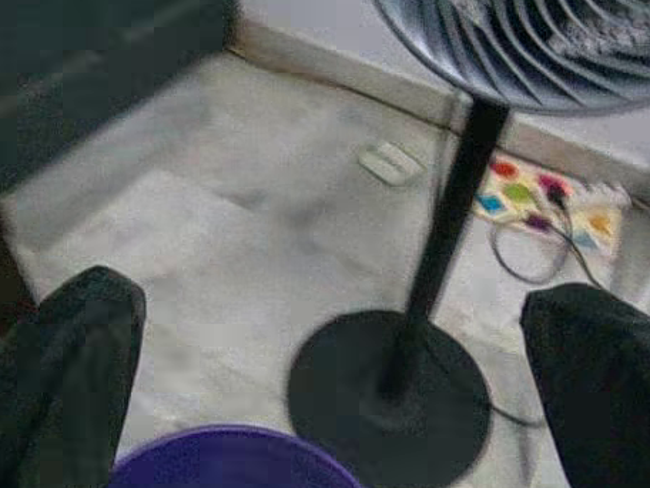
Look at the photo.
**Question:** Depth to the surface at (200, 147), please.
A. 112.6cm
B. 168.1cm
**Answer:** A.

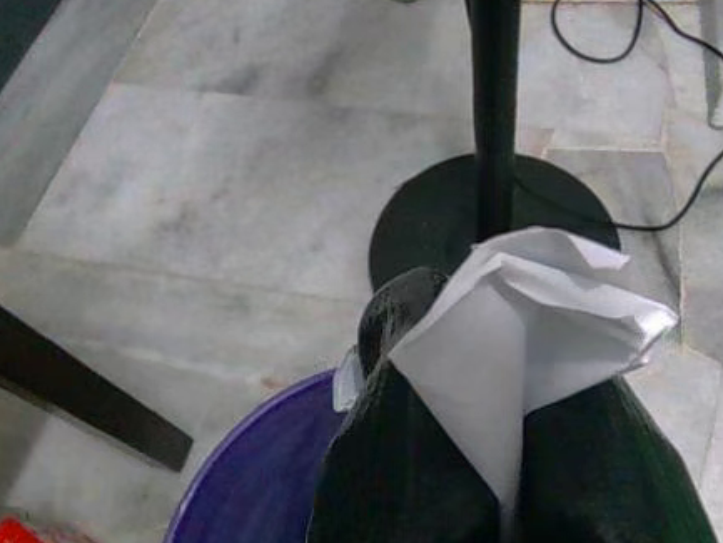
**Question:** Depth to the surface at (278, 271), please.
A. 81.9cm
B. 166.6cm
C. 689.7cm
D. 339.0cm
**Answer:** A.

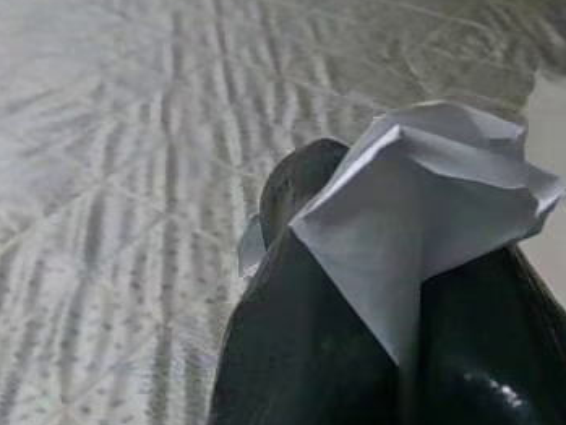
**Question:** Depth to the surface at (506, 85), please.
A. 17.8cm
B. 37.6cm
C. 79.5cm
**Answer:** C.

